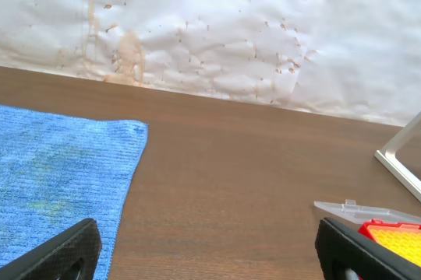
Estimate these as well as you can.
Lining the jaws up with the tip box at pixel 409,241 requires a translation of 20.0 cm right and 12.7 cm down.
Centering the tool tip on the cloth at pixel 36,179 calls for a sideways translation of 21.1 cm left.
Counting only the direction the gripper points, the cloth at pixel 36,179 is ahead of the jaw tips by 16.6 cm.
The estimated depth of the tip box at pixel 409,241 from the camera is 25.0 cm.
